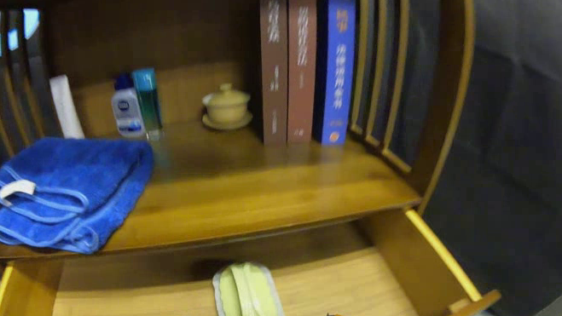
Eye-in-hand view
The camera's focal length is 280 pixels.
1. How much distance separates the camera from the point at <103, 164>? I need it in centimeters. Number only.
26.3
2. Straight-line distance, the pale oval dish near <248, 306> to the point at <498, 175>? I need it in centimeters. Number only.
79.9
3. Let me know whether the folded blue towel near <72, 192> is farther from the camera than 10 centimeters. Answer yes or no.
Yes.
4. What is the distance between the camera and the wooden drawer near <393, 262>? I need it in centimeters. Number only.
32.1
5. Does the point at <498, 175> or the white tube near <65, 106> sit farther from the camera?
point at <498, 175>
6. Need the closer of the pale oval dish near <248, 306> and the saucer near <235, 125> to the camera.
pale oval dish
